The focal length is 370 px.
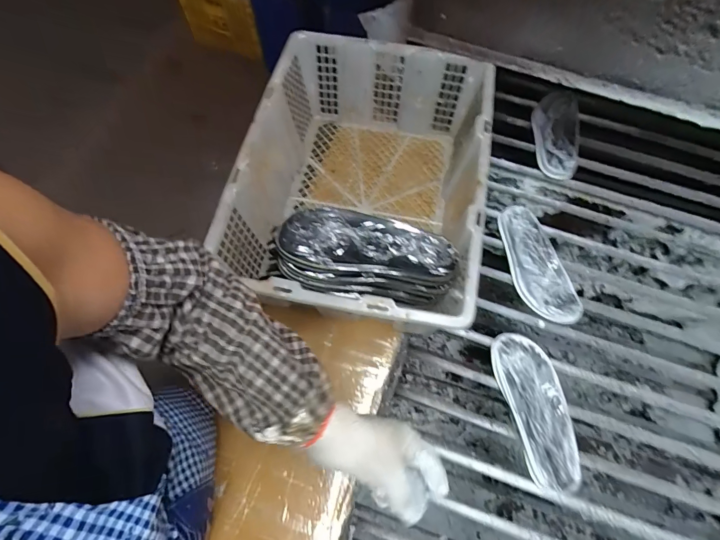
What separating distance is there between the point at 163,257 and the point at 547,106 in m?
0.882

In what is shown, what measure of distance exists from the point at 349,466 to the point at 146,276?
0.253m

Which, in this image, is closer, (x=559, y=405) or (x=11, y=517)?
(x=11, y=517)

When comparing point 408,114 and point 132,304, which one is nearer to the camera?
point 132,304

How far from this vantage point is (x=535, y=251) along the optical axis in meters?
0.701

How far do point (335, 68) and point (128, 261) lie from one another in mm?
583

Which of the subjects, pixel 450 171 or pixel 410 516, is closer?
pixel 410 516

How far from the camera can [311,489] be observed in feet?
1.688

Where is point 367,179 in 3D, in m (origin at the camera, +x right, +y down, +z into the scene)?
(0.014, -0.176, 0.723)

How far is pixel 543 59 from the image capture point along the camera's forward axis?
2.069ft

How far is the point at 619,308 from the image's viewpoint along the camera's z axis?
1048 millimetres

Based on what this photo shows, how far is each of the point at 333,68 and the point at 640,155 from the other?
2.413 ft

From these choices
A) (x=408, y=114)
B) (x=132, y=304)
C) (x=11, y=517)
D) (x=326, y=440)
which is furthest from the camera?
(x=408, y=114)

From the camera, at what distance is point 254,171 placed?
55.8 cm

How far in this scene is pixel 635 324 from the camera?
106.4 centimetres

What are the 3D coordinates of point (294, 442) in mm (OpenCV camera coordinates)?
(-64, 167, 362)

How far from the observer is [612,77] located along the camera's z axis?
0.601m

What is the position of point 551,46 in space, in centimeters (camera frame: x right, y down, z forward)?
(31.2, -36.5, 60.8)

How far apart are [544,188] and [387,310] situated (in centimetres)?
60.1

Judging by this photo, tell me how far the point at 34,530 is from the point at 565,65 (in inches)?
32.33

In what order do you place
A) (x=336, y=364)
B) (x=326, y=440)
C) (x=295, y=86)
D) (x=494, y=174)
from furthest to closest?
(x=494, y=174) > (x=295, y=86) > (x=336, y=364) > (x=326, y=440)

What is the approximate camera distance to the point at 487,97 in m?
0.605

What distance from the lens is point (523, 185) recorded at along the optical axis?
84.5 cm
